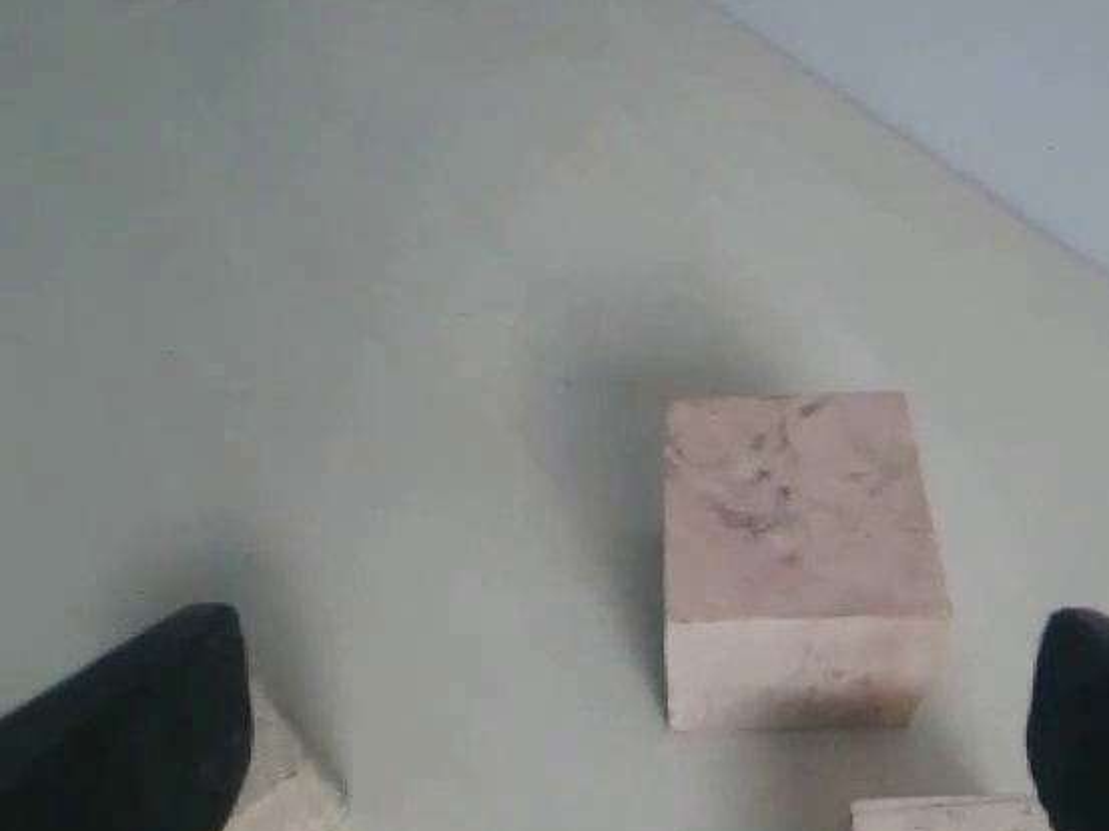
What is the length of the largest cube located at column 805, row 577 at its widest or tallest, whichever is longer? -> I'd say 10.4 cm.
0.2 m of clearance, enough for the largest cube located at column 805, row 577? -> yes
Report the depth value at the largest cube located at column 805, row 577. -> About 26.8 cm from the camera.
